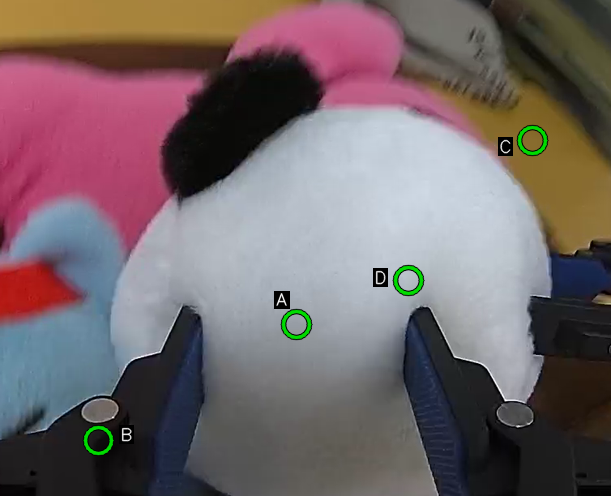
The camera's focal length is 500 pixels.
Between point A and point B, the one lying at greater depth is point A.
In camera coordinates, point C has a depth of 59.4cm.
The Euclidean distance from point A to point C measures 58.3cm.
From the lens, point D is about 12.3cm away.
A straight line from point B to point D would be 8.1cm long.
